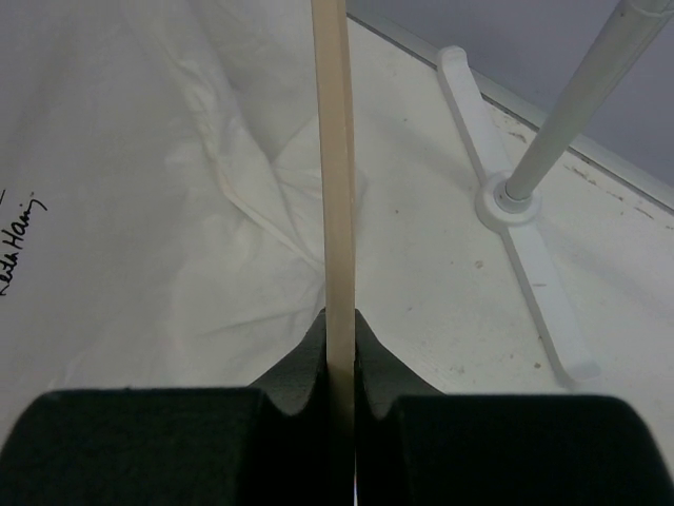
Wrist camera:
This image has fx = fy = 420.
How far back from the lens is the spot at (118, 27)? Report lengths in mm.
Maybe 275 mm.
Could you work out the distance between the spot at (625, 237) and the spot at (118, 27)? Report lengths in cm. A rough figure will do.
roughly 47 cm
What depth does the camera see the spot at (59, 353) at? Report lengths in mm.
The camera is 290 mm from the spot at (59, 353).
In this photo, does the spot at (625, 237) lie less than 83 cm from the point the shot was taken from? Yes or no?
Yes
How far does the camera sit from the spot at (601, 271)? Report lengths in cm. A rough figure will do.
It's roughly 40 cm from the lens.
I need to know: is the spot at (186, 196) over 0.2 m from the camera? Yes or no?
Yes
